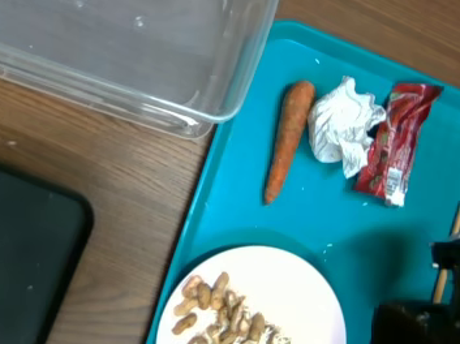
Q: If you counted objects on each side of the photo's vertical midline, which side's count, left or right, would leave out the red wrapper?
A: left
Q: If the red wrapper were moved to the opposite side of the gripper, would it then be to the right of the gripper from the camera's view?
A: no
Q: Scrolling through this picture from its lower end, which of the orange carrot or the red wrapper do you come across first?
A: the red wrapper
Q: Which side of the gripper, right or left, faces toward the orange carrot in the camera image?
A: right
